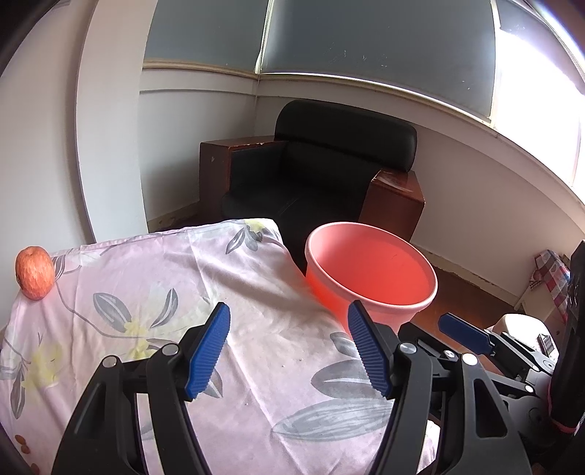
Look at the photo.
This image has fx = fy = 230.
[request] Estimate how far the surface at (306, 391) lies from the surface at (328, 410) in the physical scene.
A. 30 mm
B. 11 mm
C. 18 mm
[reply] A
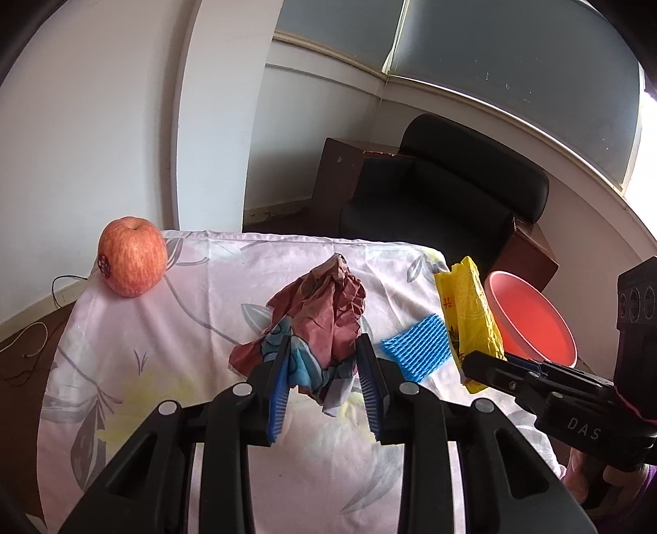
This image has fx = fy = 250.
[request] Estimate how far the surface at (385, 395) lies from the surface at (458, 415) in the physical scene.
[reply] 27 mm
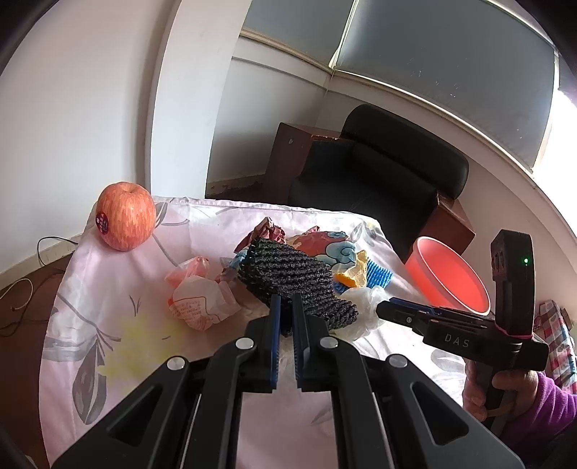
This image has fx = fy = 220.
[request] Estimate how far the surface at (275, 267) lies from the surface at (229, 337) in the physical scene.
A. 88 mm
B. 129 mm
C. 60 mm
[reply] A
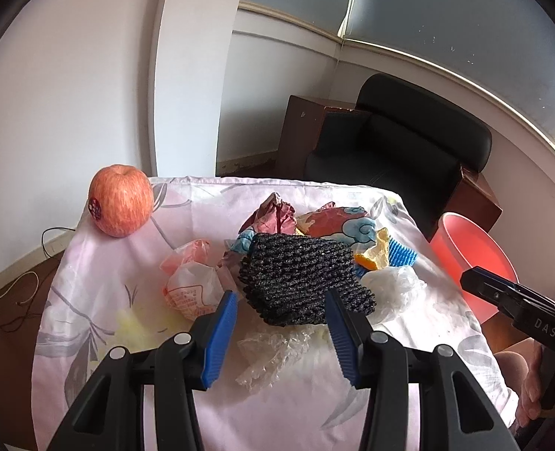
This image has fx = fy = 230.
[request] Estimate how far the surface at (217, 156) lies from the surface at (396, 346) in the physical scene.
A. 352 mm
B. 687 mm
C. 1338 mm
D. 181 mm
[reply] C
